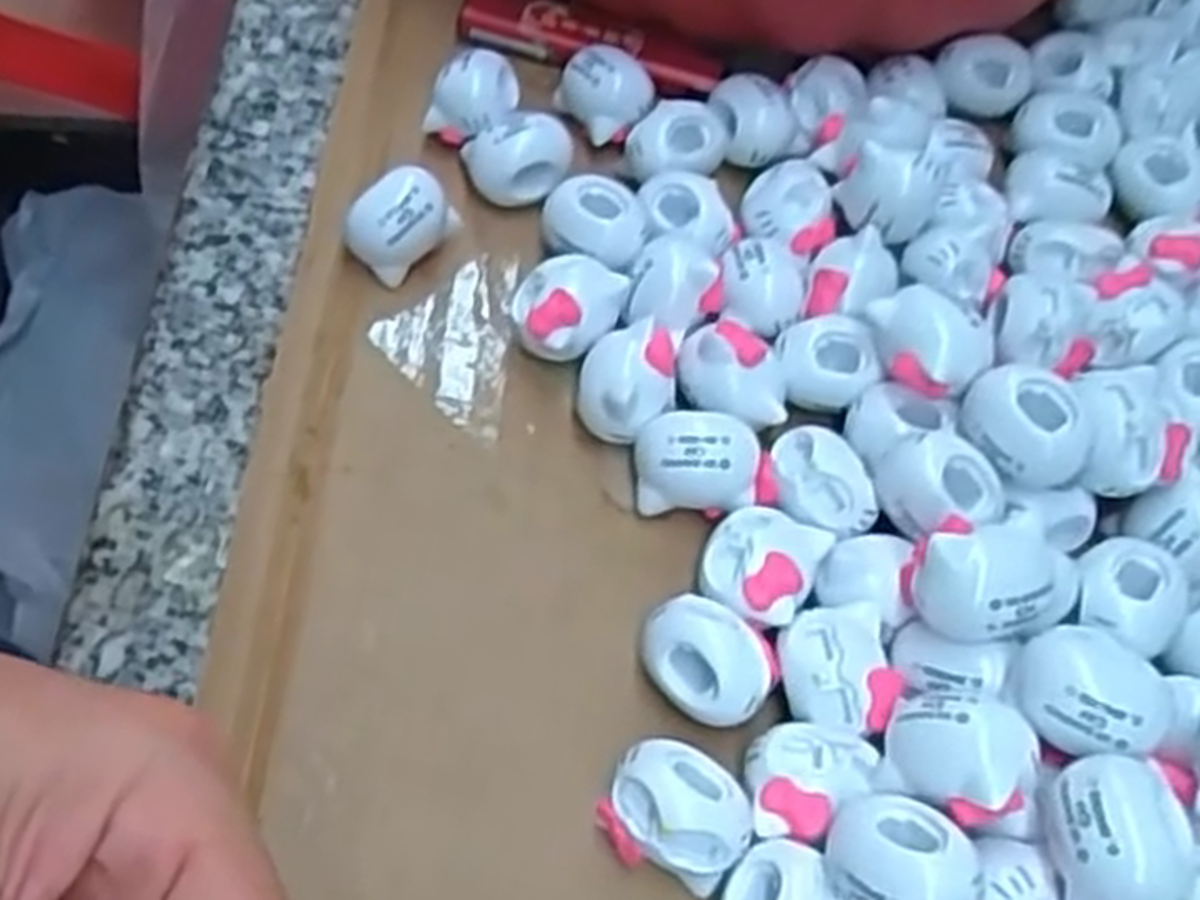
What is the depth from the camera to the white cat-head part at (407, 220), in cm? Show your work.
Edges: (355, 261), (440, 180)
Real size across the view ~ 2.8 cm
Apparent size = sqrt((440 - 355)**2 + (261 - 180)**2) = 117 px
Focal length ~ 1320 px
Depth = focal length * real size / apparent size = 1320 * 2.8 / 117 = 31.6 cm
